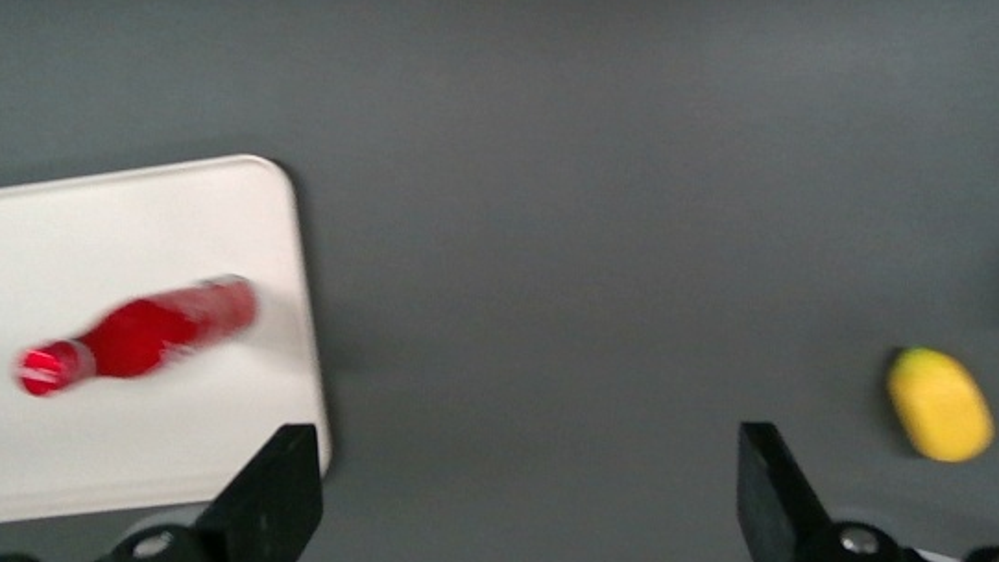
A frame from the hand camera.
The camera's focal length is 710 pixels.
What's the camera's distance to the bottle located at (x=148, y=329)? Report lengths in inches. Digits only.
16.5
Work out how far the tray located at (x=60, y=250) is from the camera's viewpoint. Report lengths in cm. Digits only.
56.0
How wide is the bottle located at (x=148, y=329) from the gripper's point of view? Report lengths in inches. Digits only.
1.7
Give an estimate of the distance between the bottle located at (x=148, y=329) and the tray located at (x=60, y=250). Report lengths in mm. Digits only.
211
